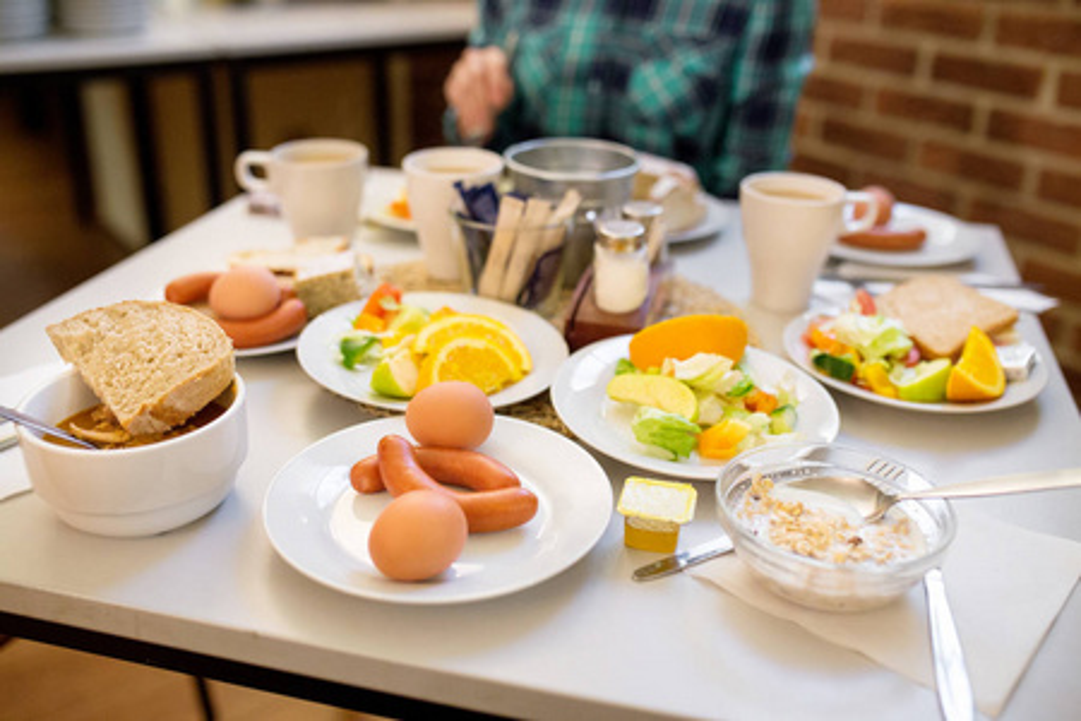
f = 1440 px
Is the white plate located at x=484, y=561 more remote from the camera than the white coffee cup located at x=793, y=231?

no

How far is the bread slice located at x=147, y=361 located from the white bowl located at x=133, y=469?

8.4cm

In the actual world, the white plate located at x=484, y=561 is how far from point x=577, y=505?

6.8cm

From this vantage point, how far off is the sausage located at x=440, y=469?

84.3cm

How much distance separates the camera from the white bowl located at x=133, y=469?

77.3cm

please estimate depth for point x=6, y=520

82.4cm

